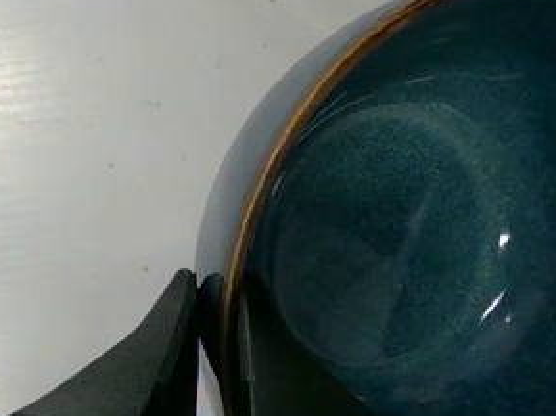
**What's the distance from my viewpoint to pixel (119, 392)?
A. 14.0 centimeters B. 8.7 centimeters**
B

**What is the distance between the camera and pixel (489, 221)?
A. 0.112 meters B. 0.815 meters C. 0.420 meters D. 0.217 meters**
D

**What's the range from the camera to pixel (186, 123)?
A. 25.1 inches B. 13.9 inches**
B

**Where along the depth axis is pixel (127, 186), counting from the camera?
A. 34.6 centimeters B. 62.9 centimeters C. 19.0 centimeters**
A

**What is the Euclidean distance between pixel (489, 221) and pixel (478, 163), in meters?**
0.017 meters.

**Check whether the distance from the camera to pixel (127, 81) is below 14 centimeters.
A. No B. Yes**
A

